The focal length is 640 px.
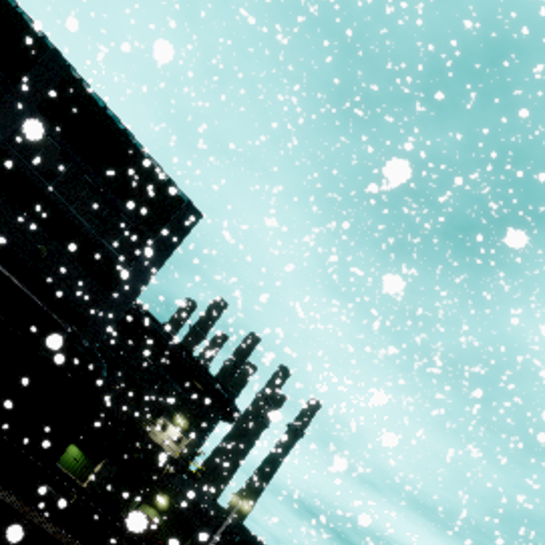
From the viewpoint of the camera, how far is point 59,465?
109 feet

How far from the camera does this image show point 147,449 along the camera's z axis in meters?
44.4

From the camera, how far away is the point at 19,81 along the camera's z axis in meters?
25.7

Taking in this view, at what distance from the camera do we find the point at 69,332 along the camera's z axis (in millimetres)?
24499

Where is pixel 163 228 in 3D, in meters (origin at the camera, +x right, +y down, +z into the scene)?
(-4.98, -1.82, 28.91)

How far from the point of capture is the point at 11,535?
570cm

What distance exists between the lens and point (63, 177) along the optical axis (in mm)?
26563

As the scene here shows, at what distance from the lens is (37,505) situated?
788 inches

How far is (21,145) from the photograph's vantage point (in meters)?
25.6

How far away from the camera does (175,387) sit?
46486 millimetres
